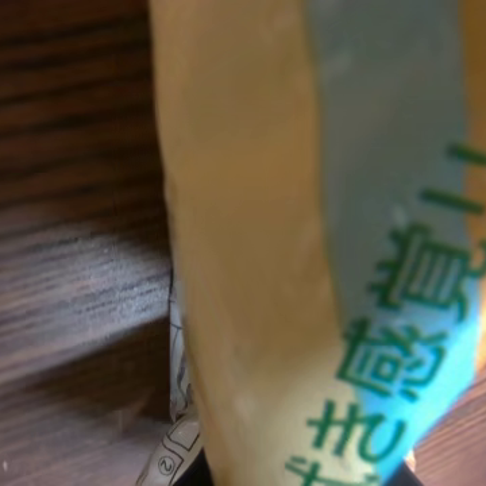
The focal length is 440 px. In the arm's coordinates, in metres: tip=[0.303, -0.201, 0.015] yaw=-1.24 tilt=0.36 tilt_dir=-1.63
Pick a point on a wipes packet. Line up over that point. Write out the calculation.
Wipes packet: pixel (407, 139)
Spot straight below the gripper: (251, 321)
Gap right in the picture ~ 0.009 m
Gap up in the picture ~ 0.063 m
Picture right, in the arm's axes = (cos(yaw), sin(yaw)) = (cos(-1.24), sin(-1.24)) = (0.325, -0.946)
Picture up, in the arm's axes = (-sin(yaw), cos(yaw)) = (0.946, 0.325)
Move = gap right * picture right + gap up * picture up = 0.009 * (0.325, -0.946) + 0.063 * (0.946, 0.325) = (0.063, 0.012) m
Target = tip + move = (0.303, -0.201) + (0.063, 0.012) = (0.366, -0.189) m
Length of the move = sqrt(0.063**2 + 0.012**2) = 0.064 m
Lined up before the move (within 0.02 m)? 0.064 >= 0.02, so no
